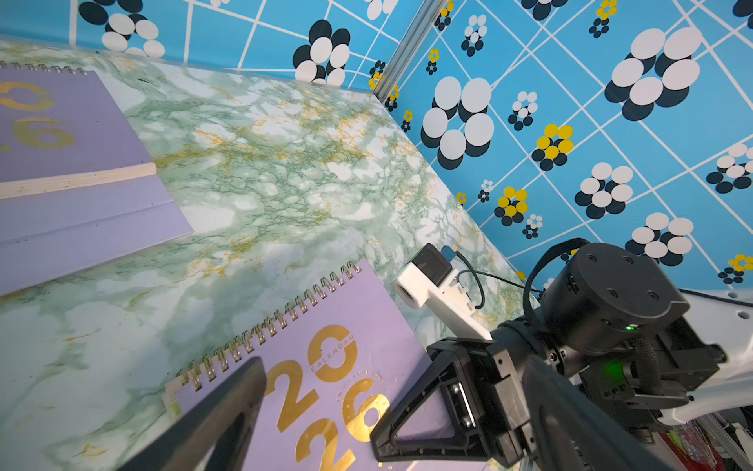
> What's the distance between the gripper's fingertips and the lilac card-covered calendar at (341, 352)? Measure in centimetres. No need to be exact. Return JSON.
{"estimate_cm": 12}
